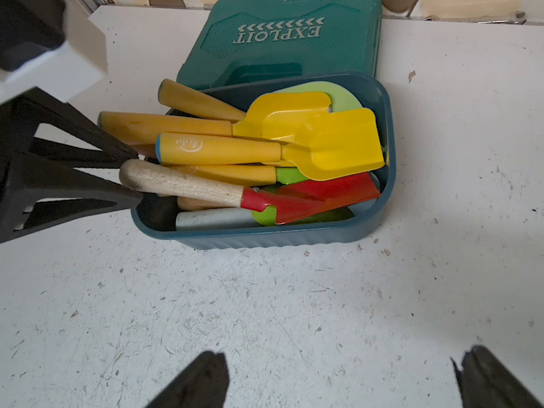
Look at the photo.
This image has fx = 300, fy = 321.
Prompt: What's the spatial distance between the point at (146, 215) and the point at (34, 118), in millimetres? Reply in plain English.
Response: It comes to 116 mm.

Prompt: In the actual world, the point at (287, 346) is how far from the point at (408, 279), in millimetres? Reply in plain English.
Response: Roughly 119 mm in a straight line.

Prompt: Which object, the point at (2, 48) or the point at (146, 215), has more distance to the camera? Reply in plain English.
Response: The point at (146, 215).

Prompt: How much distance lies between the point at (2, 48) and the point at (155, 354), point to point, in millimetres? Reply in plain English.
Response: Approximately 247 mm.

